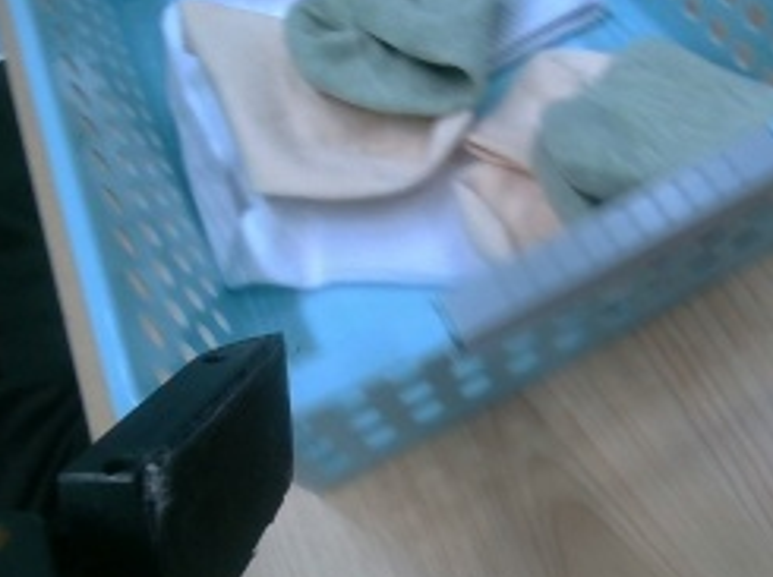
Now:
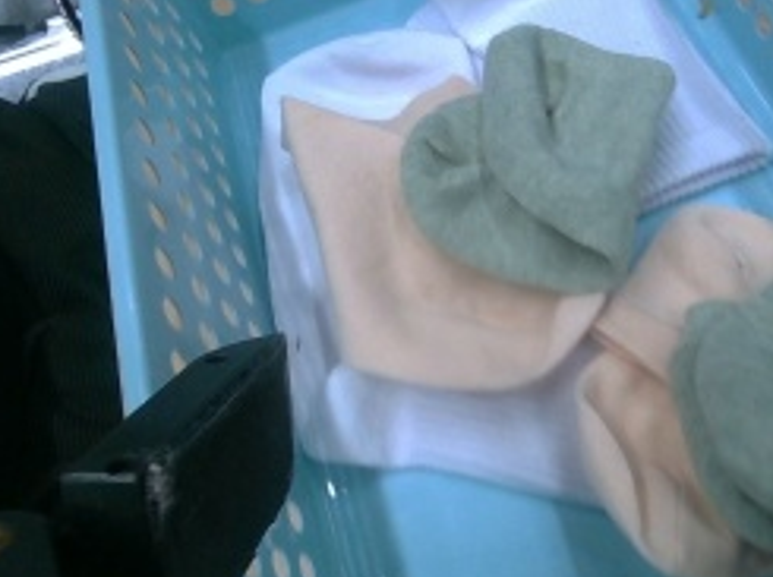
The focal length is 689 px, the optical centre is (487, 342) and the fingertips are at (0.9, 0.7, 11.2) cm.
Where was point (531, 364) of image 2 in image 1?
[415, 171]
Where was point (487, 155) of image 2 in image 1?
[360, 19]
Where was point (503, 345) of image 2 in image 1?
[390, 165]
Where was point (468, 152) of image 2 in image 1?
[344, 21]
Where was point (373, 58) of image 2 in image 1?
out of view
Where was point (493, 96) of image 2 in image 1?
out of view
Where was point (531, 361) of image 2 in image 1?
[415, 169]
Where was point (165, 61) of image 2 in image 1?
[78, 5]
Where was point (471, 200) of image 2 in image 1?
[351, 56]
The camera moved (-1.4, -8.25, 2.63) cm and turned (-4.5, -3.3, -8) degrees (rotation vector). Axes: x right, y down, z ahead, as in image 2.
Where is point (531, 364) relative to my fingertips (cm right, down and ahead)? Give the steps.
In image 1: (415, 171)
Lens distortion: small
Without the rotation = (415, 171) rotated by (4.5, 3.3, 8) degrees = (482, 107)
Disparity in y = 107 - 364 = -257 px
Pixels from centre = 107 - 342 = -235 px
Depth = (focal length * move down - pixels from centre * move ahead) / disparity = (689 * (-8.25) - (-235) * 2.63) / (-257) = (-5684.25 - (-618.05)) / (-257) = -5066.2 / (-257) = 19.7 cm
Right of the camera = (x - centre x) * depth / focal length = (531 - 487) * 19.7 / 689 = 1.3 cm
Down from the camera = (y - centre y) * depth / focal length = (364 - 342) * 19.7 / 689 = 0.6 cm
Offset = (right, down, depth) - fingertips = (1.3, 0.6, 19.7) - (0.9, 0.7, 11.2) = (0.4, -0.1, 8.5) cm
Between the fingers? no
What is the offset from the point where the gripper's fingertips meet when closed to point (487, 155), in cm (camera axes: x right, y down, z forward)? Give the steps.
In image 1: (360, 19)
Lens distortion: small
Without the rotation = (360, 19) rotated by (4.5, 3.3, 8) degrees = (448, -59)
Disparity in y = -59 - 155 = -214 px
Pixels from centre = -59 - 342 = -401 px
Depth = (focal length * move down - pixels from centre * move ahead) / disparity = (689 * (-8.25) - (-401) * 2.63) / (-214) = (-5684.25 - (-1054.63)) / (-214) = -4629.62 / (-214) = 21.6 cm
Right of the camera = (x - centre x) * depth / focal length = (487 - 487) * 21.6 / 689 = 0.0 cm
Down from the camera = (y - centre y) * depth / focal length = (155 - 342) * 21.6 / 689 = -5.9 cm
Offset = (right, down, depth) - fingertips = (0.0, -5.9, 21.6) - (0.9, 0.7, 11.2) = (-0.9, -6.6, 10.4) cm
Between the fingers? no
